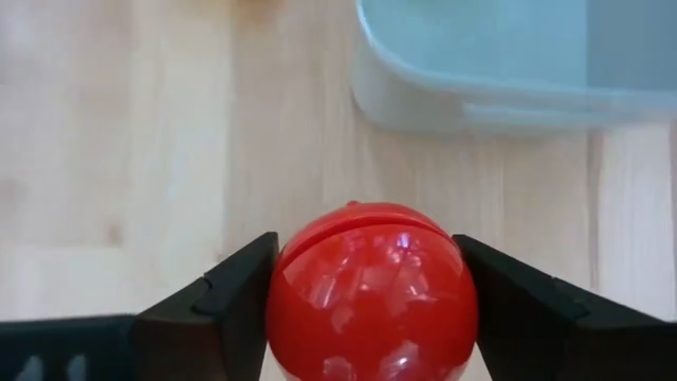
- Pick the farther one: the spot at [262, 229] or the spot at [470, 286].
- the spot at [262, 229]
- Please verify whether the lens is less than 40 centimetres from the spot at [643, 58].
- yes
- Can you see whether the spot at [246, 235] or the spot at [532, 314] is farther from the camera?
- the spot at [246, 235]
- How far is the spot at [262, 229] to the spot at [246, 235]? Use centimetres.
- 0.8 centimetres
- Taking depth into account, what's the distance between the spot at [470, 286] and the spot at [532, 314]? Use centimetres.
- 1.6 centimetres
